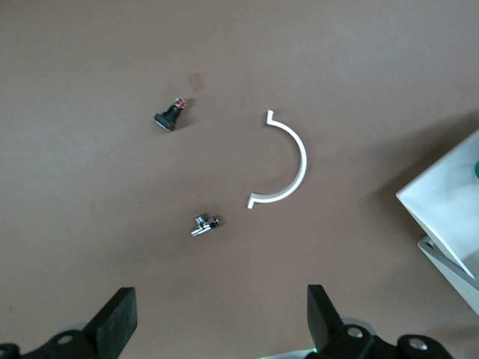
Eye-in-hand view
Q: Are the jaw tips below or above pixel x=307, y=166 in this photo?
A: below
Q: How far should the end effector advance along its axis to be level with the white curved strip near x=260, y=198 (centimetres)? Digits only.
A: 41.4
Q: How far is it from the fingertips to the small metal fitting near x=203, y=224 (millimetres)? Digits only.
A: 434
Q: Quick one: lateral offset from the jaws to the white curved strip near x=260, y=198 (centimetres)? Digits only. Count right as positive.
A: 4.6
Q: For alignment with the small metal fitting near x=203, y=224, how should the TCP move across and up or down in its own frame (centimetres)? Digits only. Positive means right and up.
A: -6.8, -6.1
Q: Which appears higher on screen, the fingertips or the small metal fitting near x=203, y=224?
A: the small metal fitting near x=203, y=224
